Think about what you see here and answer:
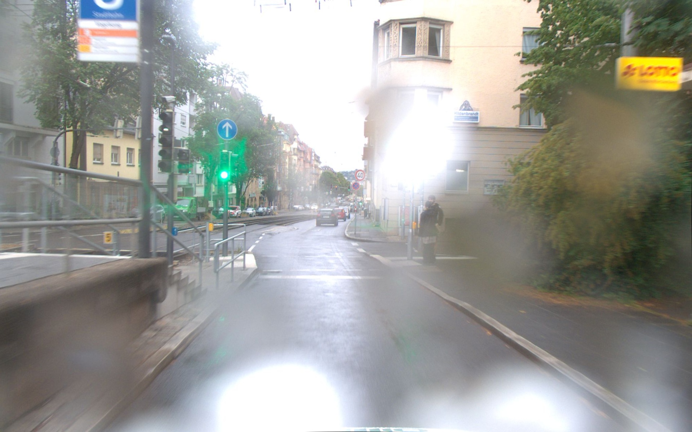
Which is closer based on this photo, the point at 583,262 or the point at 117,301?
the point at 117,301

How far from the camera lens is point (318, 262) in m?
16.6

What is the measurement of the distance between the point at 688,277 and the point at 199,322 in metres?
8.39

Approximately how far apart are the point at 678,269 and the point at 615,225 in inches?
76.6

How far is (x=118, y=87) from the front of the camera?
3431cm

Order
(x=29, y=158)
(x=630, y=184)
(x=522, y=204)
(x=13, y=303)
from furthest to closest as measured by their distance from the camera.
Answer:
(x=522, y=204) > (x=630, y=184) > (x=29, y=158) > (x=13, y=303)

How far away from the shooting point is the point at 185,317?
7576mm

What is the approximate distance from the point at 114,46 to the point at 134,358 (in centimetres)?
371

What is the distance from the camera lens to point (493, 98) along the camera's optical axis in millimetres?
28828

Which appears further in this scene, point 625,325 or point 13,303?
point 625,325

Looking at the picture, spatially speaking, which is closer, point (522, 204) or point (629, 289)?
point (629, 289)

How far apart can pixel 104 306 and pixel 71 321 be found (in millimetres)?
703

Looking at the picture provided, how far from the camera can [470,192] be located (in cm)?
2912

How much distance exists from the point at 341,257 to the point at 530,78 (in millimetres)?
11375

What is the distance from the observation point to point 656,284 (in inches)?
393

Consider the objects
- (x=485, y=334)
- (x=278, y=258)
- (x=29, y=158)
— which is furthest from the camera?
(x=278, y=258)

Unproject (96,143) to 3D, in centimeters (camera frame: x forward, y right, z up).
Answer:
(4736, -2079, 534)

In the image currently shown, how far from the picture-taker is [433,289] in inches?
439

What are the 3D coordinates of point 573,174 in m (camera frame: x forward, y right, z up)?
(10.02, 3.83, 0.63)

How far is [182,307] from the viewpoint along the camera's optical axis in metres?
8.10

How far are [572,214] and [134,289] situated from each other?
22.8ft

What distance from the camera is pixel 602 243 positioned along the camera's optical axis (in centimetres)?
991

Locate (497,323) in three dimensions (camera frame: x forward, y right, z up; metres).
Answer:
(7.56, 1.89, -1.37)
